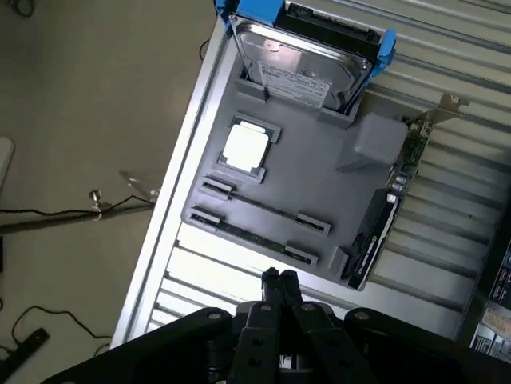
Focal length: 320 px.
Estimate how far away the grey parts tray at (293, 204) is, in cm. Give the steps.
Actual size ≈ 19.7 cm
Edges: (209, 138), (385, 198)
Apparent size = √((385 - 209)² + (198 - 138)²) = 186 px
Depth = focal length × actual size / apparent size = 320 × 19.7 / 186 = 33.9 cm
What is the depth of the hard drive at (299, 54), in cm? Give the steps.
Actual size ≈ 10.1 cm
Edges: (233, 34), (369, 76)
Apparent size = √((369 - 233)² + (76 - 34)²) = 142 px
Depth = focal length × actual size / apparent size = 320 × 10.1 / 142 = 22.8 cm
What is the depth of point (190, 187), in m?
0.363
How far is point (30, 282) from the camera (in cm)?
127.8
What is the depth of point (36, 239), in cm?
127.5
